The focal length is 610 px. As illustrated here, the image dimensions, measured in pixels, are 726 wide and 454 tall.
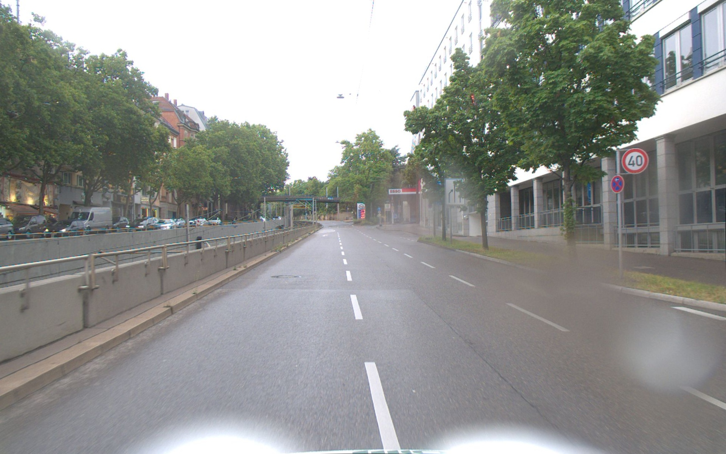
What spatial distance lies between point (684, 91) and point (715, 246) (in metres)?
5.98

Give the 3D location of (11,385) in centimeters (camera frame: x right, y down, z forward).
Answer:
(-305, 132, 520)

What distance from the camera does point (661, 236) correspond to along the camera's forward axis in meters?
23.8

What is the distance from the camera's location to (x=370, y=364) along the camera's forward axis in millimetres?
6663

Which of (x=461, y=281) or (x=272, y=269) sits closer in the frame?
(x=461, y=281)

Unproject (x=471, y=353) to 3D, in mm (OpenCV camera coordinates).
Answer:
(1210, 1463, 7226)

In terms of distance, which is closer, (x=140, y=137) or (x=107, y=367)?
(x=107, y=367)

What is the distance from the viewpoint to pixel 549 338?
830cm

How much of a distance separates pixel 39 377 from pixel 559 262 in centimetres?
1791

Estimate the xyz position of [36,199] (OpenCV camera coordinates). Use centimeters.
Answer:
(-3581, -248, 6575)

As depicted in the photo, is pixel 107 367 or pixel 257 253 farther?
pixel 257 253

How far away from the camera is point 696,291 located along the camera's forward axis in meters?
12.6

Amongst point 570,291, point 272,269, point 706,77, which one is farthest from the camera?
point 706,77

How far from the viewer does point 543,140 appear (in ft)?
64.8

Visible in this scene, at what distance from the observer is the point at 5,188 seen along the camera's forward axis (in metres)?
60.0

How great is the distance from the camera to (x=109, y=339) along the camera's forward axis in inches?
288

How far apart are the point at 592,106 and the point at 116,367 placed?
1446cm

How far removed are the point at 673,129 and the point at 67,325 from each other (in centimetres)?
2210

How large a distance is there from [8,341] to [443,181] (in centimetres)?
3700

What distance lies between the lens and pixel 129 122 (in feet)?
201

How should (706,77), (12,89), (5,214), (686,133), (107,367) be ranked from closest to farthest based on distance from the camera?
(107,367), (706,77), (686,133), (12,89), (5,214)

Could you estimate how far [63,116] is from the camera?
50083mm

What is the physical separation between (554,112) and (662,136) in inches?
319
